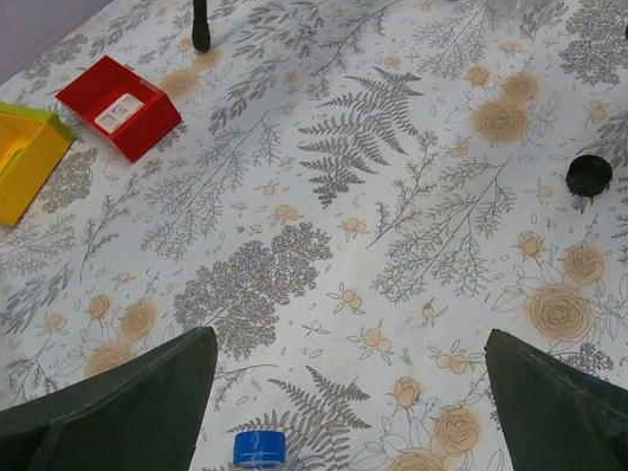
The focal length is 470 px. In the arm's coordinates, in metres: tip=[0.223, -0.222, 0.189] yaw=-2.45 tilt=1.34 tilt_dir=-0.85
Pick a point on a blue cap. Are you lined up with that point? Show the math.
Blue cap: at (253, 445)
Going straight down, the gripper lands at: (386, 428)
Gap right in the picture ≈ -0.073 m
Gap up in the picture ≈ -0.015 m
Picture right, in the arm's axes = (cos(yaw), sin(yaw)) = (cos(-2.45), sin(-2.45)) = (-0.770, -0.638)
Picture up, in the arm's axes = (-sin(yaw), cos(yaw)) = (0.638, -0.770)
Move = gap right × picture right + gap up × picture up = -0.073 × (-0.770, -0.638) + (-0.015) × (0.638, -0.770) = (0.047, 0.058) m
Target = tip + move = (0.223, -0.222) + (0.047, 0.058) = (0.270, -0.164) m
Length of the move = √(0.047² + 0.058²) = 0.075 m
Lined up (within 0.02 m)? 0.075 ≥ 0.02, so no
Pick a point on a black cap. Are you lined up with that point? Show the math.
Black cap: at (590, 173)
Going straight down, the gripper lands at: (386, 428)
Gap right in the picture ≈ 0.157 m
Gap up in the picture ≈ 0.175 m
Picture right, in the arm's axes = (cos(yaw), sin(yaw)) = (cos(-2.45), sin(-2.45)) = (-0.770, -0.638)
Picture up, in the arm's axes = (-sin(yaw), cos(yaw)) = (0.638, -0.770)
Move = gap right × picture right + gap up × picture up = 0.157 × (-0.770, -0.638) + 0.175 × (0.638, -0.770) = (-0.009, -0.235) m
Target = tip + move = (0.223, -0.222) + (-0.009, -0.235) = (0.214, -0.457) m
Length of the move = √((-0.009)² + (-0.235)²) = 0.235 m
Lined up (within 0.02 m)? 0.235 ≥ 0.02, so no
